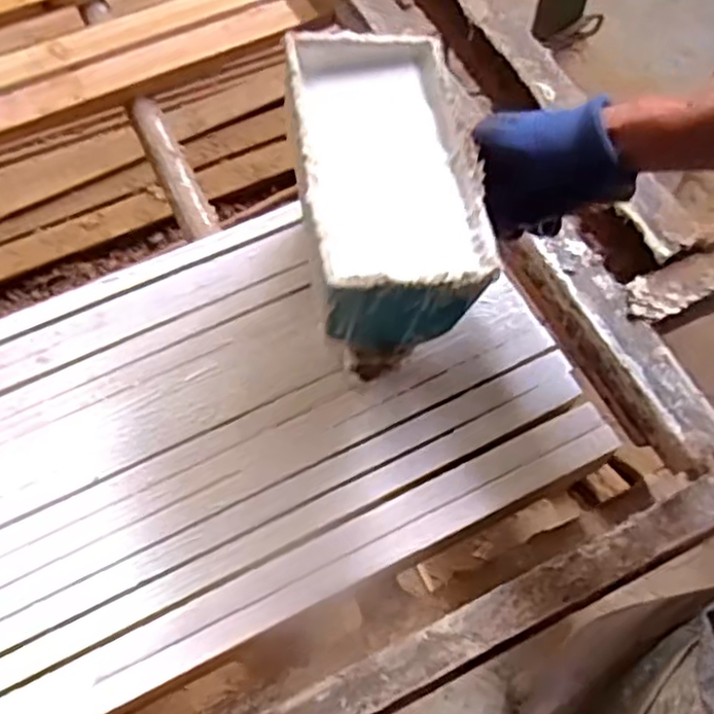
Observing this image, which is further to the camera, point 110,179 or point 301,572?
point 110,179

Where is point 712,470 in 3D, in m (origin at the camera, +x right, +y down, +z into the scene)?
(0.257, 0.082, 0.531)

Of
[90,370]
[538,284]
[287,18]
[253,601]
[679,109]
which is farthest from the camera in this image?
[287,18]

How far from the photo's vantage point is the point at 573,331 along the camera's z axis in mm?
581

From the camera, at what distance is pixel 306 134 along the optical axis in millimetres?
421

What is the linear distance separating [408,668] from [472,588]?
0.077 m

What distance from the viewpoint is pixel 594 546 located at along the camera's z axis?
49.6 cm

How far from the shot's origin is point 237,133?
172.7 centimetres

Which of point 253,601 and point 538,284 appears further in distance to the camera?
point 538,284

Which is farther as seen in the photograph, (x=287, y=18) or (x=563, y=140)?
(x=287, y=18)

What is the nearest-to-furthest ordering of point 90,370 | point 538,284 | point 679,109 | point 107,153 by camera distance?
1. point 679,109
2. point 90,370
3. point 538,284
4. point 107,153

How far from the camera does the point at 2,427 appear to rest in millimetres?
524

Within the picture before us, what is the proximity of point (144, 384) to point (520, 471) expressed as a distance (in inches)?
10.85

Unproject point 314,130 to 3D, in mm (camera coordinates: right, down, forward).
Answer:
(-25, -131, 426)

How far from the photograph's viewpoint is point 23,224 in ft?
5.403

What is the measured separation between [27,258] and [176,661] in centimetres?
139.7

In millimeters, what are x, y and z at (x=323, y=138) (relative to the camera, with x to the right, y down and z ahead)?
(-19, -127, 425)

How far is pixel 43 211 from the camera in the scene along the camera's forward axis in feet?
5.472

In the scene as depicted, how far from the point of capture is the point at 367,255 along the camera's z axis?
0.396 metres

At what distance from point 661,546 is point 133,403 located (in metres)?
0.381

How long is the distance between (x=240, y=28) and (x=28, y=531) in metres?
0.554

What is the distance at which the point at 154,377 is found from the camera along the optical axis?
0.540 metres

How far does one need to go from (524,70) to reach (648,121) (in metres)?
0.260
